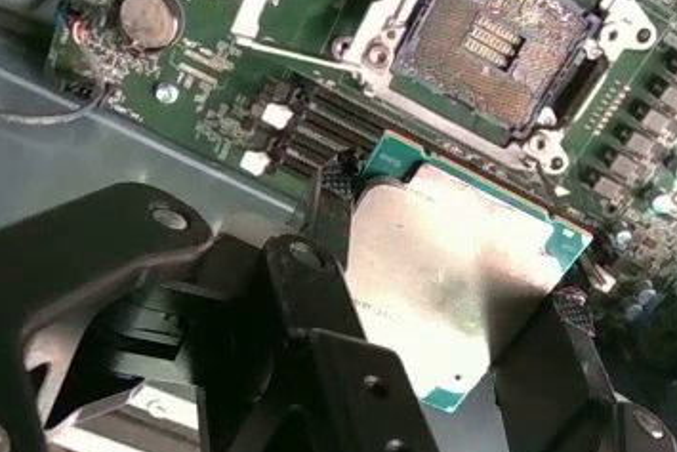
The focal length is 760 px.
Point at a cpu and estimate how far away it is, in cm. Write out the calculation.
Location: (464, 264)
Edge pixels: (359, 198), (517, 327)
Span in the image = √((517 − 359)² + (327 − 198)²) = 204 px
Real span ≈ 4.2 cm
Depth = focal length × real span ÷ span in the image = 760 × 4.2 ÷ 204 = 15.6 cm
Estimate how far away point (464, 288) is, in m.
0.155
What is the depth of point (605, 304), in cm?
33.4
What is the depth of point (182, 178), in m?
0.284
